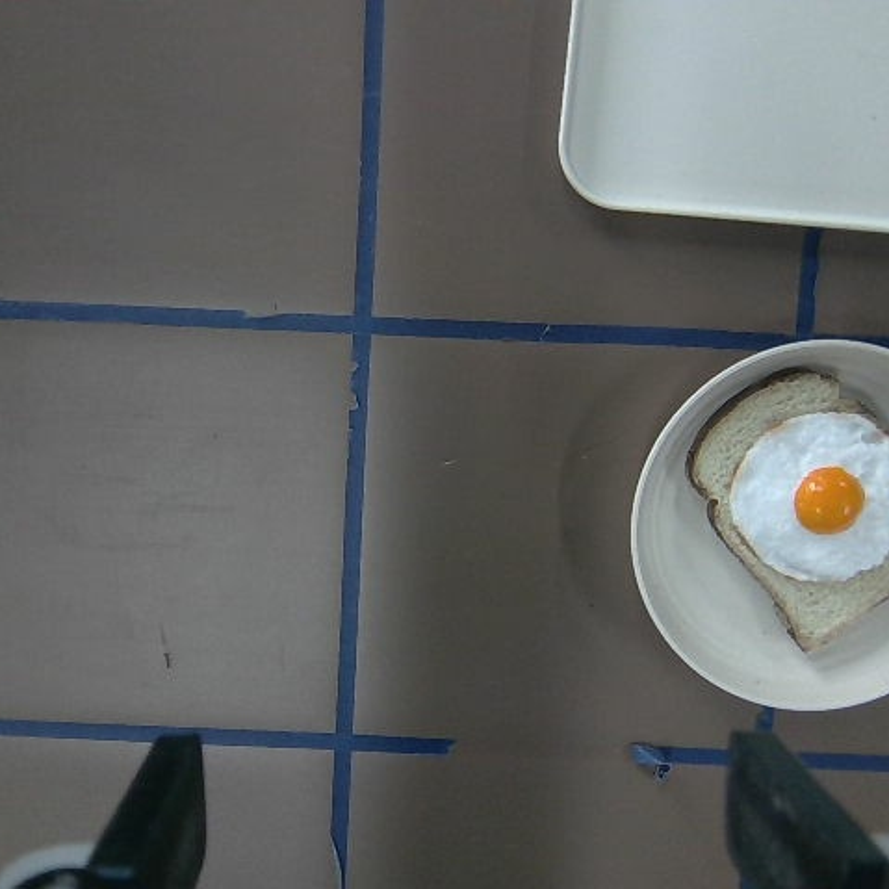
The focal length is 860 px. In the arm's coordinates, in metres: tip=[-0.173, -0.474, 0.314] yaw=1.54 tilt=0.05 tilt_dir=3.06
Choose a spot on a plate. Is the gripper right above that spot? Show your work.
Plate: at (709, 609)
Spot straight below the gripper: (416, 512)
Offset right in the picture ≈ 0.162 m
Offset up in the picture ≈ -0.056 m
Picture right, in the arm's axes = (cos(yaw), sin(yaw)) = (cos(1.54), sin(1.54)) = (0.031, 1.000)
Picture up, in the arm's axes = (-sin(yaw), cos(yaw)) = (-1.000, 0.031)
Move = offset right × picture right + offset up × picture up = 0.162 × (0.031, 1.000) + (-0.056) × (-1.000, 0.031) = (0.061, 0.160) m
New position = tip + move = (-0.173, -0.474) + (0.061, 0.160) = (-0.112, -0.314) m
Distance to move = √(0.061² + 0.160²) = 0.171 m
Lined up (within 0.02 m)? 0.171 ≥ 0.02, so no
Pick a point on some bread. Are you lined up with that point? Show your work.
Bread: at (817, 611)
Spot straight below the gripper: (416, 512)
Offset right in the picture ≈ 0.216 m
Offset up in the picture ≈ -0.055 m
Picture right, in the arm's axes = (cos(yaw), sin(yaw)) = (cos(1.54), sin(1.54)) = (0.031, 1.000)
Picture up, in the arm's axes = (-sin(yaw), cos(yaw)) = (-1.000, 0.031)
Move = offset right × picture right + offset up × picture up = 0.216 × (0.031, 1.000) + (-0.055) × (-1.000, 0.031) = (0.062, 0.214) m
New position = tip + move = (-0.173, -0.474) + (0.062, 0.214) = (-0.111, -0.260) m
Distance to move = √(0.062² + 0.214²) = 0.223 m
Lined up (within 0.02 m)? 0.223 ≥ 0.02, so no
